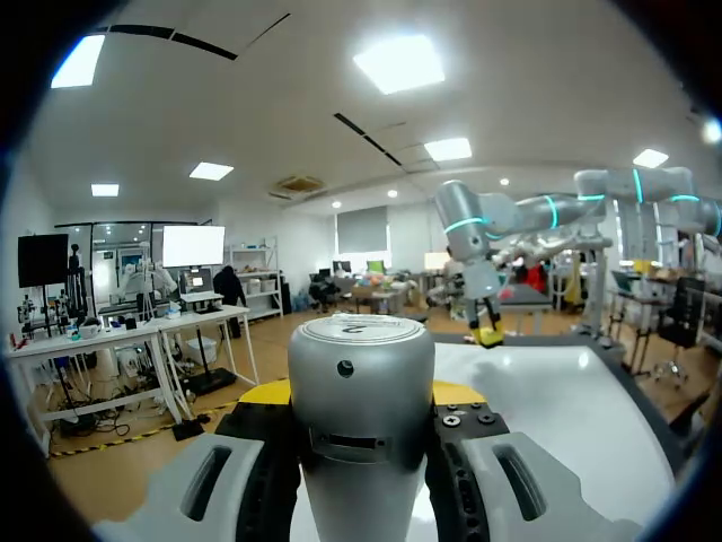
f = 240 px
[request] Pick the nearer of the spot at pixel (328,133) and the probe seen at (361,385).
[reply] the probe seen at (361,385)
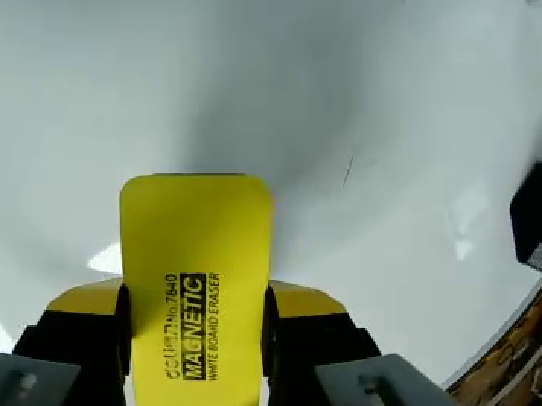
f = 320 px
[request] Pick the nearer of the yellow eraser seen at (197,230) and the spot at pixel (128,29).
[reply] the yellow eraser seen at (197,230)
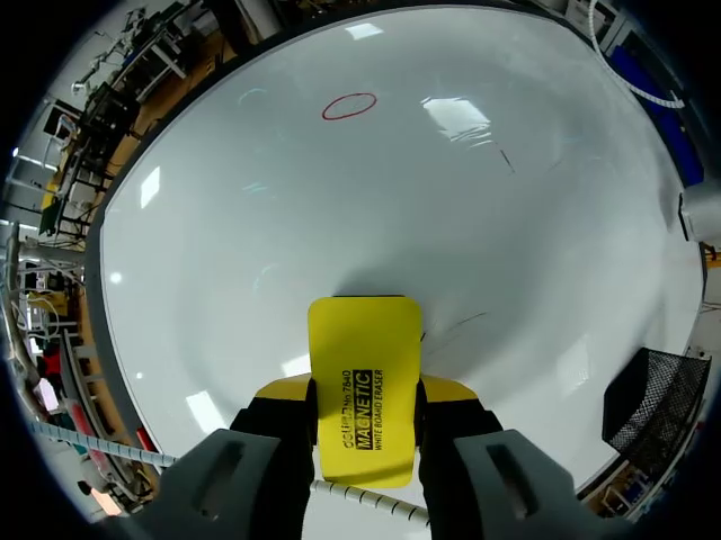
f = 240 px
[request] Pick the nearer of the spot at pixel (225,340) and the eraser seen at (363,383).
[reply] the eraser seen at (363,383)
